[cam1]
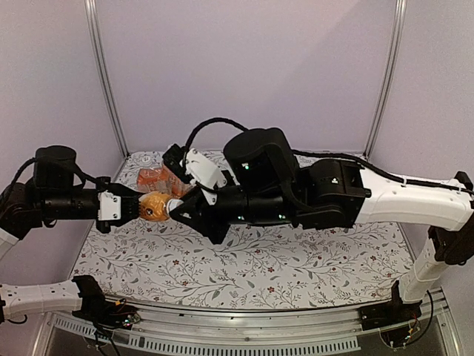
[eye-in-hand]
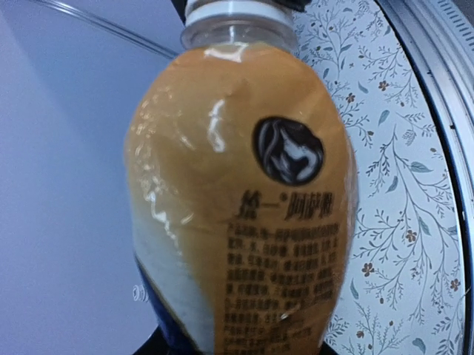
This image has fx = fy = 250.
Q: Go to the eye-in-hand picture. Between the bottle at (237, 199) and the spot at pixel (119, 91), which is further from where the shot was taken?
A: the spot at pixel (119, 91)
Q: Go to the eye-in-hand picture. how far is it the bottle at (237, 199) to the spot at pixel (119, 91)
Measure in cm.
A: 85.7 cm
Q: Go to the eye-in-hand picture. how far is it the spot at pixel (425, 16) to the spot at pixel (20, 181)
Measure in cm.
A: 94.6 cm
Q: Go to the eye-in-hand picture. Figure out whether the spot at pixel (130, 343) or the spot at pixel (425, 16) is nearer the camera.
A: the spot at pixel (425, 16)
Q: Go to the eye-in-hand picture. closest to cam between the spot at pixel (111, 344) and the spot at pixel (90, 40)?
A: the spot at pixel (111, 344)
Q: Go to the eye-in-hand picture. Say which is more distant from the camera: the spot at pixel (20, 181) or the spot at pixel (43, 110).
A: the spot at pixel (43, 110)
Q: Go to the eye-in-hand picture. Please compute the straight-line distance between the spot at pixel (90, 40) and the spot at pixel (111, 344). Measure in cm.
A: 97.2 cm
